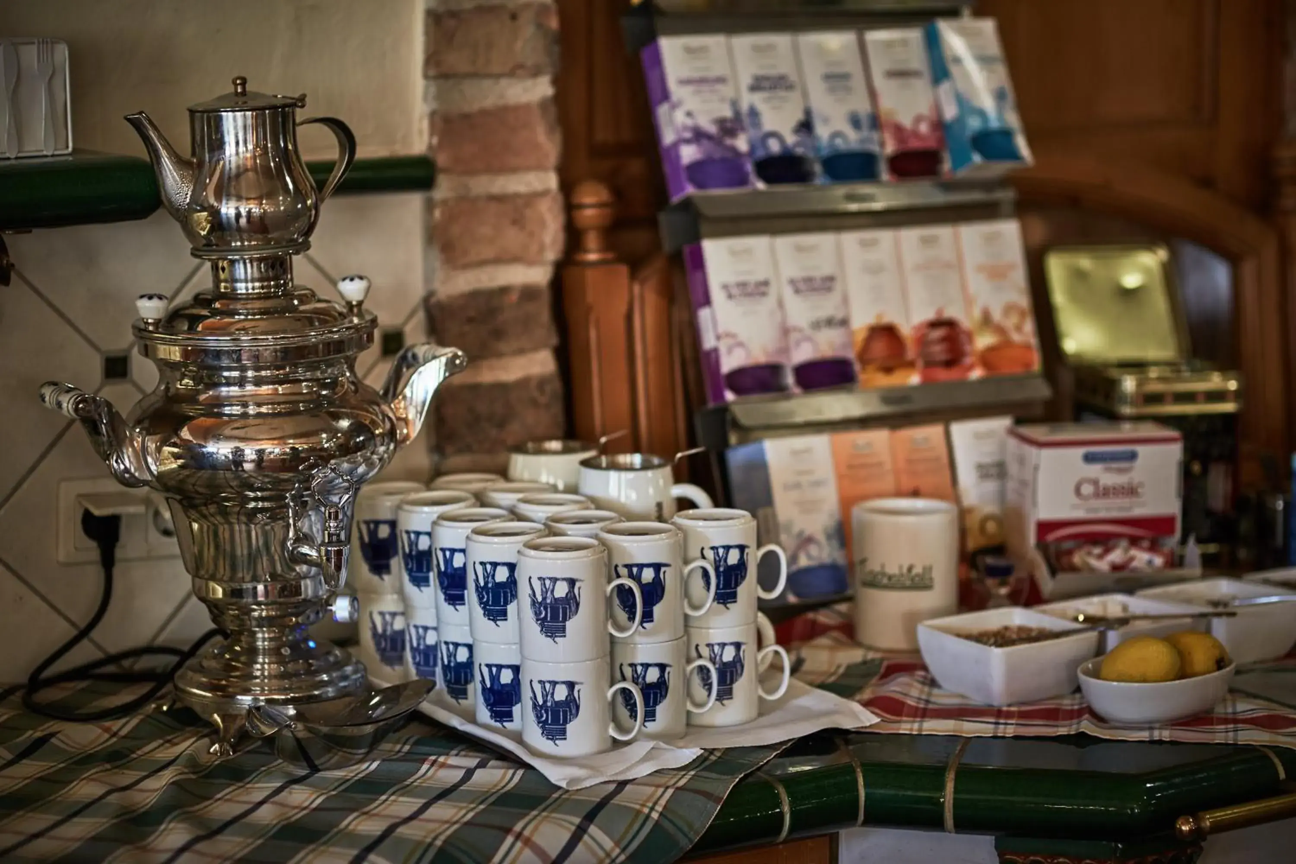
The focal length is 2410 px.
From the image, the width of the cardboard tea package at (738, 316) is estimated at 0.08 m.
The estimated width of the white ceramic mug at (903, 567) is 0.10 m.
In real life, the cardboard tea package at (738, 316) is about 0.15 m long.
